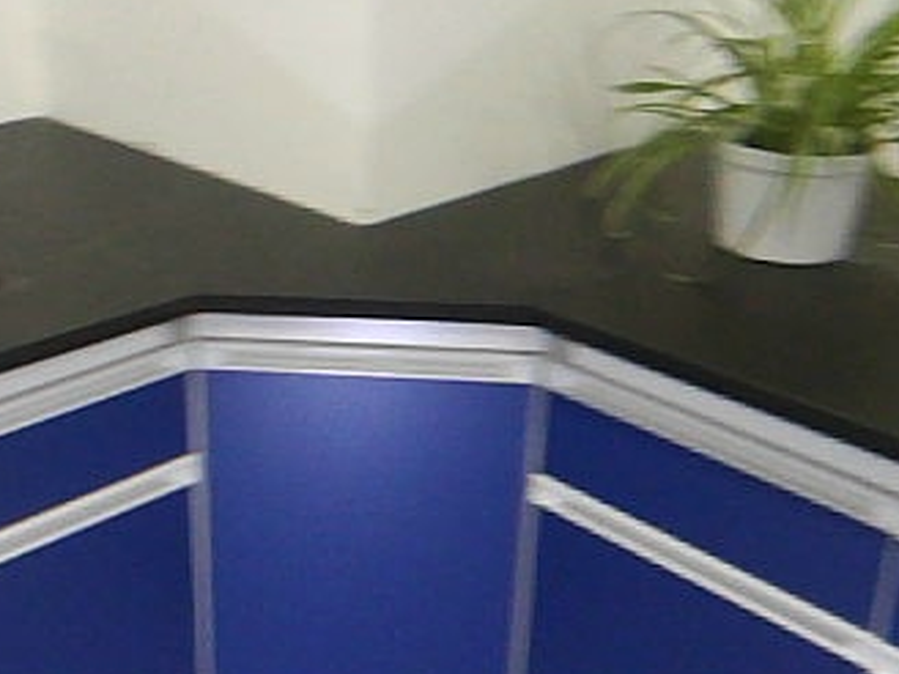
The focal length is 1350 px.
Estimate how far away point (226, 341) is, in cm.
149.5
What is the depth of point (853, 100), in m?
1.44
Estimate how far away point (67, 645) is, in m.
1.54
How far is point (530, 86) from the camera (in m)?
1.79
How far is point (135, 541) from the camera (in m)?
1.56
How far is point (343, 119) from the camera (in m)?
1.58
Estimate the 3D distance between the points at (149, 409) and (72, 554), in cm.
18.2
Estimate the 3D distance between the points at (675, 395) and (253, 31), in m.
0.69
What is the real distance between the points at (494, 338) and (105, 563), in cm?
50.5
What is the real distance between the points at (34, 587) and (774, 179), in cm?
91.2
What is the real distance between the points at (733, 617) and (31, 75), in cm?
129.3
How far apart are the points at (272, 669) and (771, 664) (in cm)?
59.8
